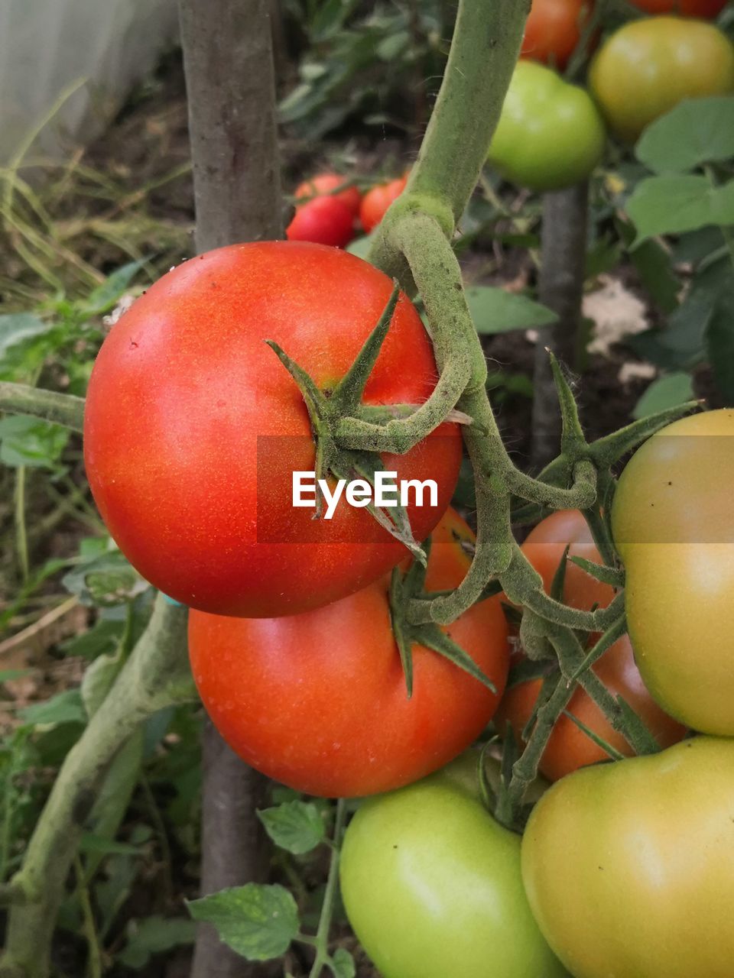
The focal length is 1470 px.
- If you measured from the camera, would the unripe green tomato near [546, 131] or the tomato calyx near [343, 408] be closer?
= tomato calyx
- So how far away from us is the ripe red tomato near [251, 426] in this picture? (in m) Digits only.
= 0.341
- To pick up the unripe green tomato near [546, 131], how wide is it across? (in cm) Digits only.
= 5.4
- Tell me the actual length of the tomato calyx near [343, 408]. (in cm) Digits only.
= 6.3
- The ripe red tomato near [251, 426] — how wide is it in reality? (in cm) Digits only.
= 8.9
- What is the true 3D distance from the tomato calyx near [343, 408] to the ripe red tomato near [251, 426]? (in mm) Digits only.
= 22
